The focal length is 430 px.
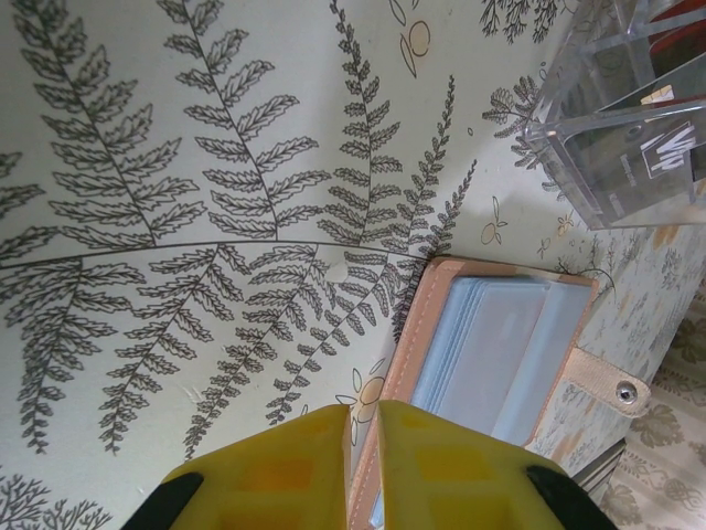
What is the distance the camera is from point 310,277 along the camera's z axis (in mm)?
102

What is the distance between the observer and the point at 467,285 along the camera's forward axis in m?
0.13

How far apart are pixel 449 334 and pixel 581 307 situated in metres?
0.13

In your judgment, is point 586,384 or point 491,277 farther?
point 586,384

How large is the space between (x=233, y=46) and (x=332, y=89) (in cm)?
2.3

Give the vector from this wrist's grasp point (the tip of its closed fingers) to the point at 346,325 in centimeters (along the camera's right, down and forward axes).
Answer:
(-0.4, -1.8, 2.4)

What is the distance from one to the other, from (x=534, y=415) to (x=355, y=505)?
0.418 feet

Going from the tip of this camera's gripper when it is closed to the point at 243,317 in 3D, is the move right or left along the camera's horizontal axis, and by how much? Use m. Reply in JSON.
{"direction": "left", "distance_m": 0.026}

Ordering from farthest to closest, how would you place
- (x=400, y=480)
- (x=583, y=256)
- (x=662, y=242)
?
(x=662, y=242) → (x=583, y=256) → (x=400, y=480)

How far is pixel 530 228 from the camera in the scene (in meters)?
0.17

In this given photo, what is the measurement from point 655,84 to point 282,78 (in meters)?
0.12

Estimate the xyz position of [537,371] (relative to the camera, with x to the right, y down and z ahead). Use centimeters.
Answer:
(8.7, 5.1, 20.7)

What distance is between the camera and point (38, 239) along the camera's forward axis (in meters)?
0.06

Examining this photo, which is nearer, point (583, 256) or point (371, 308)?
point (371, 308)

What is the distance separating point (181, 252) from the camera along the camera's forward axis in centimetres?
7.9

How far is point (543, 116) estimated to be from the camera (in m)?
0.14

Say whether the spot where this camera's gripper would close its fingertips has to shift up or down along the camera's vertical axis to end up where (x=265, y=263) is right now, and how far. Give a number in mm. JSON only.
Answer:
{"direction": "up", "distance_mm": 35}

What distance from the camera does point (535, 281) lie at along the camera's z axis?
6.72 inches

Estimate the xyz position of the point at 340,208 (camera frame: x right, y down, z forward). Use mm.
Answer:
(-4, -13, 101)

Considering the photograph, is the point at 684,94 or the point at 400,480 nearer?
the point at 400,480

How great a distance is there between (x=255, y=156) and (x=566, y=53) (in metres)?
0.12

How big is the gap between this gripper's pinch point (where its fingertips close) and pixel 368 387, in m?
0.04

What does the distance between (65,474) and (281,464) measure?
42mm

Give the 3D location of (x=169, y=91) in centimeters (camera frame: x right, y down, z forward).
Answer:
(-3.0, -2.8, 6.8)

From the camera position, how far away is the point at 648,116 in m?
0.14

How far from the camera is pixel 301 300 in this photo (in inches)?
4.06

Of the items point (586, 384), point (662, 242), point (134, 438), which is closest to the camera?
point (134, 438)
